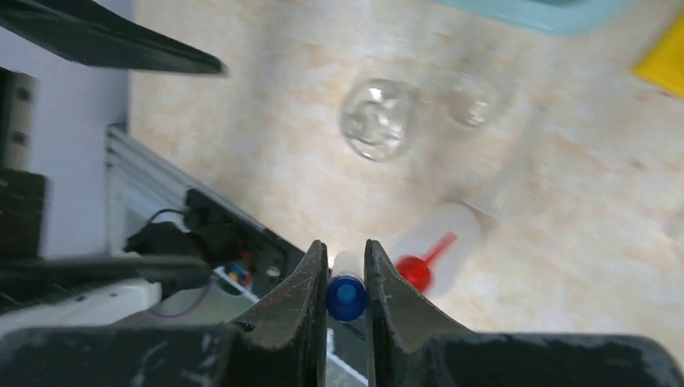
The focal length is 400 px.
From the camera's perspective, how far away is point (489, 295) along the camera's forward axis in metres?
0.410

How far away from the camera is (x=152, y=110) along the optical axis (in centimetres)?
62.5

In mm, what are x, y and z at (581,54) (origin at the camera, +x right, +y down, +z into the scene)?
(195, -112, 312)

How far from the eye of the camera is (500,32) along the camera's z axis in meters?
0.339

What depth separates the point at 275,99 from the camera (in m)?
0.492

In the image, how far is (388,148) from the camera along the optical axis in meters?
0.388

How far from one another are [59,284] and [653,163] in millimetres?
389

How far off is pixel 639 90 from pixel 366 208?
280 mm

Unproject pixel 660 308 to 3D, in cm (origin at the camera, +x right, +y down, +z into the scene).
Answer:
(27.5, 9.9, 32.8)

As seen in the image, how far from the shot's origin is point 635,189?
1.038 feet

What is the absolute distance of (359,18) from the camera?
0.406 meters

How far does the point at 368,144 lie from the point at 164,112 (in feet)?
1.258

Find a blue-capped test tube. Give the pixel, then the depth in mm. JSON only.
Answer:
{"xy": [346, 298], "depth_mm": 106}

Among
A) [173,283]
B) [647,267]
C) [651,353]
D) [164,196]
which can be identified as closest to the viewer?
[651,353]

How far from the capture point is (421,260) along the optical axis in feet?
1.011

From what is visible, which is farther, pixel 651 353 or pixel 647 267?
pixel 647 267

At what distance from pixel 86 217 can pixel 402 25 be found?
2.210 ft

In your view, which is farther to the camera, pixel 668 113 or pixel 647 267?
pixel 647 267
